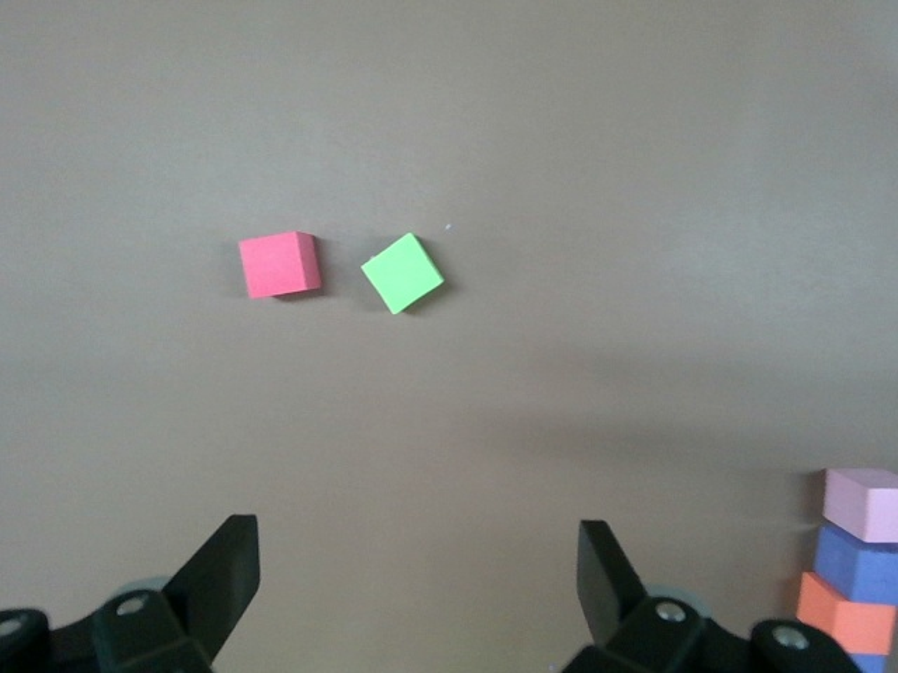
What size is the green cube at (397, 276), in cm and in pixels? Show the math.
Actual span ≈ 6.2 cm
Edge pixels: (378, 290), (427, 256)
Apparent span = sqrt((427 - 378)^2 + (290 - 256)^2) = 60 px
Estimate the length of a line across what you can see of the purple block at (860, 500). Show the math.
Actual span ≈ 8.1 cm
Edge pixels: (860, 468), (860, 539)
Apparent span = 539 - 468 = 71 px
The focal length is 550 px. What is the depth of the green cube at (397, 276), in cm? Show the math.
Depth = focal length * actual span / apparent span = 550 * 6.2 / 60 = 56.8 cm
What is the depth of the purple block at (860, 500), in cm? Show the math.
Depth = focal length * actual span / apparent span = 550 * 8.1 / 71 = 62.7 cm
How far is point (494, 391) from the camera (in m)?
0.618
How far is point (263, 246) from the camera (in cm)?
55.0
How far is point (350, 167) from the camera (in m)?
0.590
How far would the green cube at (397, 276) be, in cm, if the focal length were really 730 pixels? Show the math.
Depth = focal length * actual span / apparent span = 730 * 6.2 / 60 = 75.4 cm
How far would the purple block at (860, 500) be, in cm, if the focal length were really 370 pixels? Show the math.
Depth = focal length * actual span / apparent span = 370 * 8.1 / 71 = 42.2 cm
